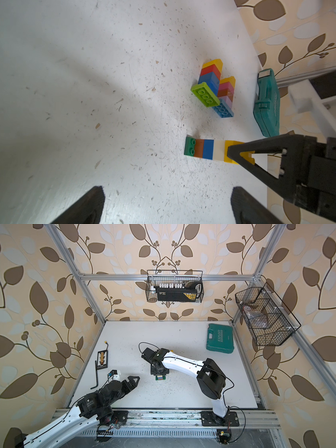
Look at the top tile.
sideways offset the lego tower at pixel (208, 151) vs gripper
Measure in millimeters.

70 right

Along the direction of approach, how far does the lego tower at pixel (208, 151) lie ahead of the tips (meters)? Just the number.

0.116

